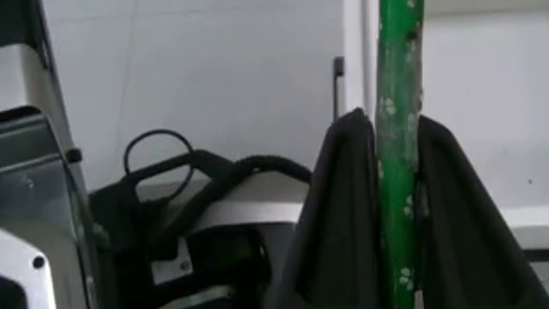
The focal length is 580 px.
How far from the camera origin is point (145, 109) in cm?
122.1

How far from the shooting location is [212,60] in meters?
1.205

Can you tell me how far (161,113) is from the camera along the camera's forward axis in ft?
3.966

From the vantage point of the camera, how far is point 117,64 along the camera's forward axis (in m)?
1.276

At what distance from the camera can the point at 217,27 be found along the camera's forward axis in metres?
1.225

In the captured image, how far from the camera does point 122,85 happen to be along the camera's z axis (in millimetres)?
1254

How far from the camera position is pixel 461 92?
2.119 ft

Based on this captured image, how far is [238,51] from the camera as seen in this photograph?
1192 mm

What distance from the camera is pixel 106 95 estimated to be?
4.121 ft
